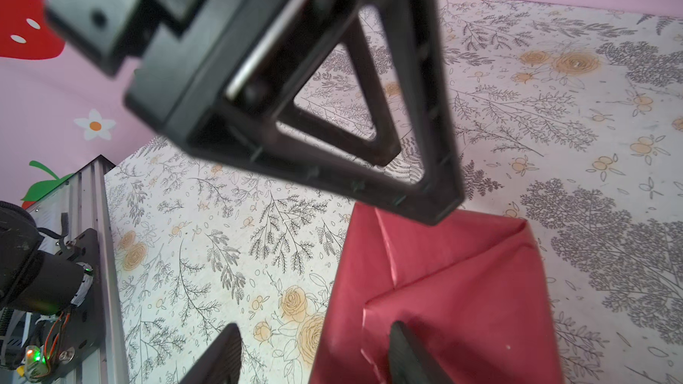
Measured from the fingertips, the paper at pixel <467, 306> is 6 centimeters away.
